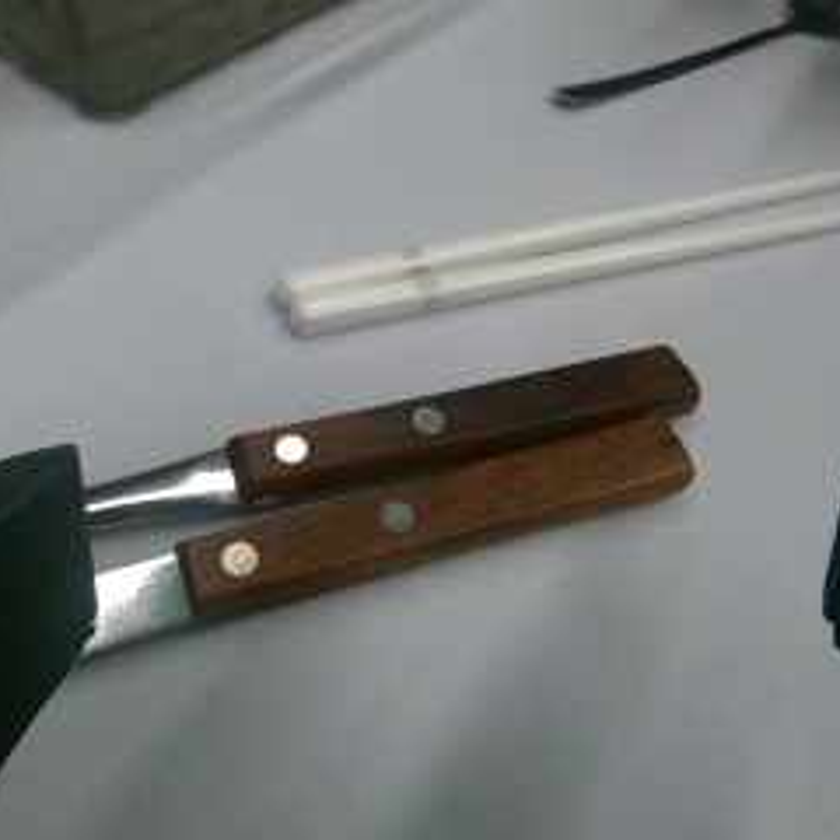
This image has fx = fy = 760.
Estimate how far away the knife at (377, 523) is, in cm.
13.6
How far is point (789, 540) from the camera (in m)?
0.156
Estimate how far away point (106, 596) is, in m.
0.124
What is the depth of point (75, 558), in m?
0.081
